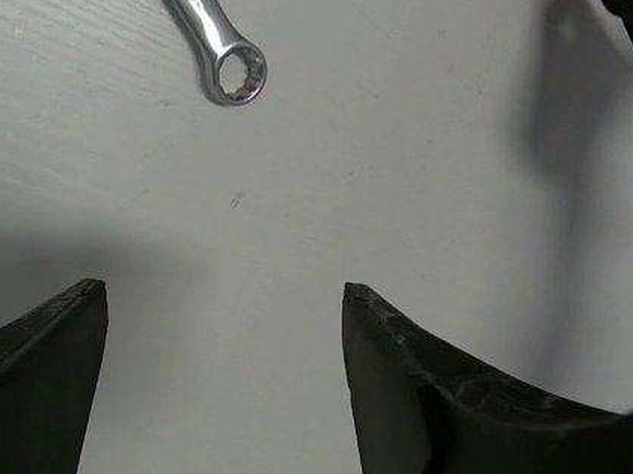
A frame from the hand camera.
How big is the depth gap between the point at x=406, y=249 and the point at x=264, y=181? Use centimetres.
6.3 cm
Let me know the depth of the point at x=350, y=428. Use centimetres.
32.3 cm
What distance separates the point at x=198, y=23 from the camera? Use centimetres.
19.7 cm
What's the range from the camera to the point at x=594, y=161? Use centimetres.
37.6 cm
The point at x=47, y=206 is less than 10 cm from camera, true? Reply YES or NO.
NO
